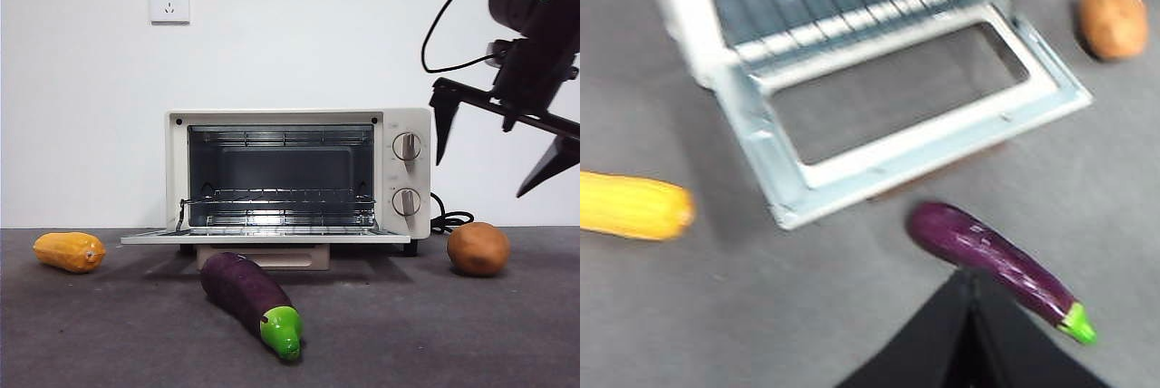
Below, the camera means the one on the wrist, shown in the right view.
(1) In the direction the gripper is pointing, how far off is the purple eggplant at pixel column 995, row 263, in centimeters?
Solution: 33.3 cm more.
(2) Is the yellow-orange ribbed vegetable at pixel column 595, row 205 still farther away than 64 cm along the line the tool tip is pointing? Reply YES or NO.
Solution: NO
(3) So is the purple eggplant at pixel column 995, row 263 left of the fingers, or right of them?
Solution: Right, no doubt.
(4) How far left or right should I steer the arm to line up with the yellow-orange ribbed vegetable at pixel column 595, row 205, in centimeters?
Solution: I'd say 27.4 cm to the left.
